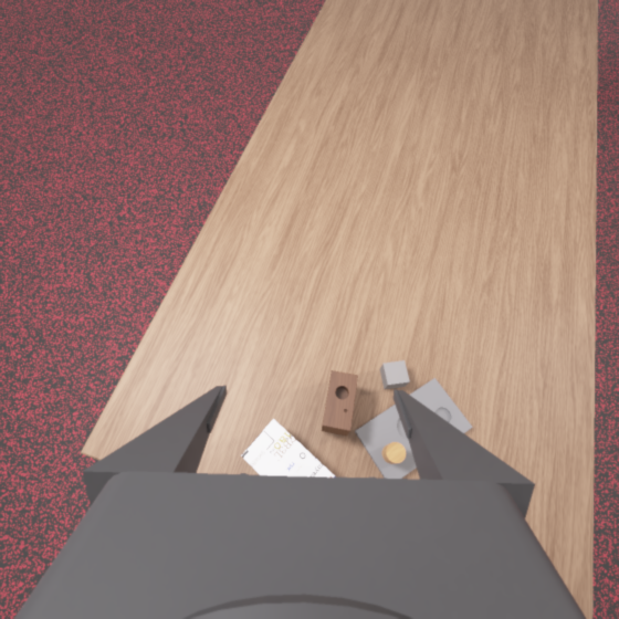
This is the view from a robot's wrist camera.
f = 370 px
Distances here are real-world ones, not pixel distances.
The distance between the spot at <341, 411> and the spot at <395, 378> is 4 inches.
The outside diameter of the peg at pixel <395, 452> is 1 inch.
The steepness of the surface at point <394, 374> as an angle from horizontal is 0°.
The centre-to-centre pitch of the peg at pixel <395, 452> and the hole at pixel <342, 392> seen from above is 4 inches.
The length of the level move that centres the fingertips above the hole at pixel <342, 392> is 3 inches.
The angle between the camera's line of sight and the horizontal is 65°.
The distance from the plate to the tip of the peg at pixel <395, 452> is 1 inch.
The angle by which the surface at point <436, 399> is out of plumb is 90°.
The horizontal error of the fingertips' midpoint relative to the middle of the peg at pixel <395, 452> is 4 inches.
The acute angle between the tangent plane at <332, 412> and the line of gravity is 90°.
